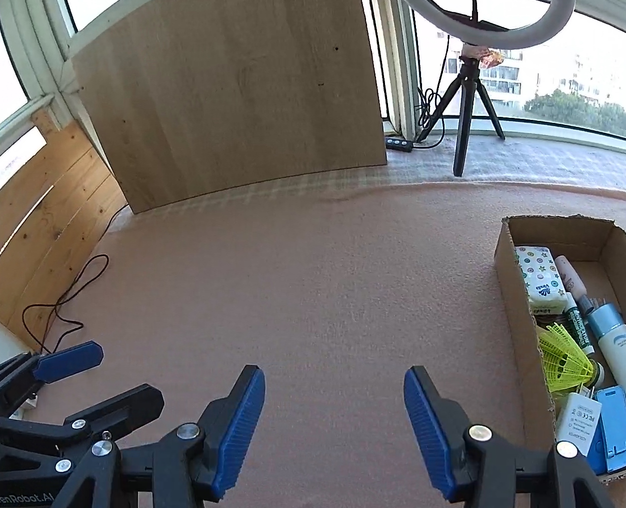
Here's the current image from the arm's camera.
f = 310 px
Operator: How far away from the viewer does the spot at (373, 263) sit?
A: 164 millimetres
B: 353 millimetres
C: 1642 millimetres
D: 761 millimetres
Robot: B
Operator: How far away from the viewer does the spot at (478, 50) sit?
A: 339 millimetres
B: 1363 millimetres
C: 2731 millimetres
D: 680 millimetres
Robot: A
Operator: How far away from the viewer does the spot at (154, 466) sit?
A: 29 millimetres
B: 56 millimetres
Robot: B
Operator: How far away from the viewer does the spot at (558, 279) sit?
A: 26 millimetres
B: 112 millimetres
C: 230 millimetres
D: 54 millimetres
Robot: C
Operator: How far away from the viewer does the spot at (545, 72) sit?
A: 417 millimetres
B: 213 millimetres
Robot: A
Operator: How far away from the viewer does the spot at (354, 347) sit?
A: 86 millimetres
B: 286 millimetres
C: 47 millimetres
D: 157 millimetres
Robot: B
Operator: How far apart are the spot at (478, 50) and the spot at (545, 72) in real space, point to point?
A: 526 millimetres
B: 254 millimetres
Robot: B
